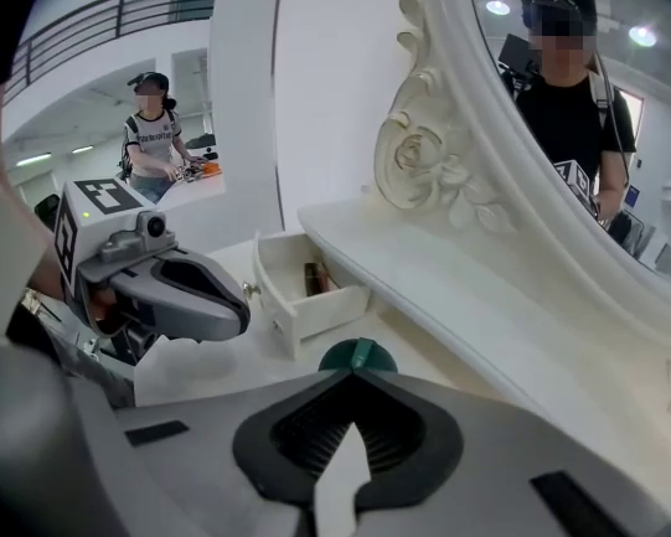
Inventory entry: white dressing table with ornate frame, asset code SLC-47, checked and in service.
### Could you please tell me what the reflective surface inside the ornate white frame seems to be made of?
Mirrored glass

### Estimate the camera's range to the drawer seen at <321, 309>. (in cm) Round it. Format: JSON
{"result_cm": 19}

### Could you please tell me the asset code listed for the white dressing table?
The asset code listed for the dressing table is SLC-47.

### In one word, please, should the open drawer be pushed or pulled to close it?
Pushed

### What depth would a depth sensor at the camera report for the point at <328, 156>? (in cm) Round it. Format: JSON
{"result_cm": 45}

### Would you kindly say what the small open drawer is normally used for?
Storing small items

